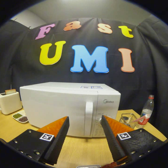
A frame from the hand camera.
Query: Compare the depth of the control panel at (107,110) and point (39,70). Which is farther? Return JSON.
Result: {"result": "point (39,70)"}
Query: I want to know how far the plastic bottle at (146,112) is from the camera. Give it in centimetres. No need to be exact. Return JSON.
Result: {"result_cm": 25}
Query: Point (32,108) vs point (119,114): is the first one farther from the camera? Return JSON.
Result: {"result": false}
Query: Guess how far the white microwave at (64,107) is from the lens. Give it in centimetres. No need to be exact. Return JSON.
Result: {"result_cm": 22}
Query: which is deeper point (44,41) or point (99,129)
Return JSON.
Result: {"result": "point (44,41)"}
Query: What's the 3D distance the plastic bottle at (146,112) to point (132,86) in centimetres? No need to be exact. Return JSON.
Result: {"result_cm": 42}
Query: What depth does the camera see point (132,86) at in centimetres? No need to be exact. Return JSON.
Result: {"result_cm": 62}
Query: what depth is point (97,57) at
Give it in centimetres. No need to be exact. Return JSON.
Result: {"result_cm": 64}
